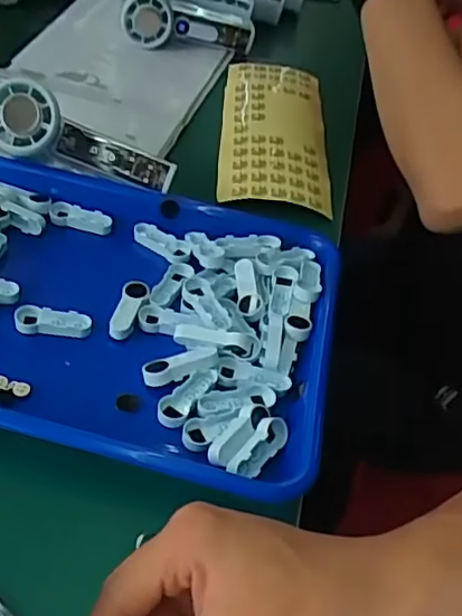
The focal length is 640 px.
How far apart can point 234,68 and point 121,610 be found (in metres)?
0.626

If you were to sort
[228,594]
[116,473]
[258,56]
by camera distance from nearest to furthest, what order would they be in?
[228,594]
[116,473]
[258,56]

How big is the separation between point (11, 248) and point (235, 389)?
0.205 m

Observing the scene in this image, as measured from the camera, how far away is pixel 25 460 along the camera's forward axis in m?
0.360

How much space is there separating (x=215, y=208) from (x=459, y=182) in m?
0.171

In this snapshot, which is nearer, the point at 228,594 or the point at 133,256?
the point at 228,594

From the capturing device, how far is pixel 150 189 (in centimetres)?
52.0

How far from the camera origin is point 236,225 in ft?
1.638

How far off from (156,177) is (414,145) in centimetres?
19.2

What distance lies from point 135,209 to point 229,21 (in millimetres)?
331

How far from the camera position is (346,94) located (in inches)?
24.10

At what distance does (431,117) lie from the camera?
456 millimetres

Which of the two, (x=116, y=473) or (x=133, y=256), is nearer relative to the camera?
(x=116, y=473)

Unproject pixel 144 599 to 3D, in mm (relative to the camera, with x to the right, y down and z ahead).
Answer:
(-30, 103, 214)

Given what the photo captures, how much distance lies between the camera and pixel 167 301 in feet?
1.479

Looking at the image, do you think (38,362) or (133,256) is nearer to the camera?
(38,362)

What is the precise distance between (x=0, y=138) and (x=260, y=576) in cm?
40.1

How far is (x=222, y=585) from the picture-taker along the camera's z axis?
0.212 metres

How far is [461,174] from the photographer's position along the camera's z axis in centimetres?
46.6

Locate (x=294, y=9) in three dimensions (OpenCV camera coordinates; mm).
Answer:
(73, -354, 832)

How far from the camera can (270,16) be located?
0.797 metres

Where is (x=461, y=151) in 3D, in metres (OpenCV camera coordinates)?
(0.152, -0.102, 0.461)

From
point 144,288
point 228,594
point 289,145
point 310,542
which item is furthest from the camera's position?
point 289,145
